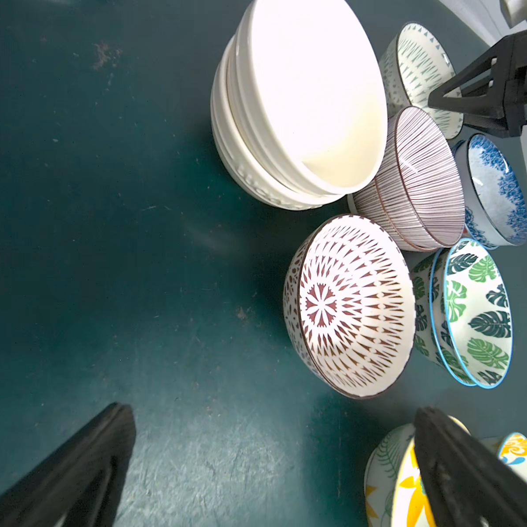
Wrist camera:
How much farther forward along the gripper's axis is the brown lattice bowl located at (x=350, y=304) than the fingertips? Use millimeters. 133
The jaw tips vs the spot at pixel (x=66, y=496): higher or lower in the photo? higher
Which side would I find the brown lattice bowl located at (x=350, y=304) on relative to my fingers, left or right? right
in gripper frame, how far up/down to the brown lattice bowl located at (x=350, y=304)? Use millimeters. 51 down
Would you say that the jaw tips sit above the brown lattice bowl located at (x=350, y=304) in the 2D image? no
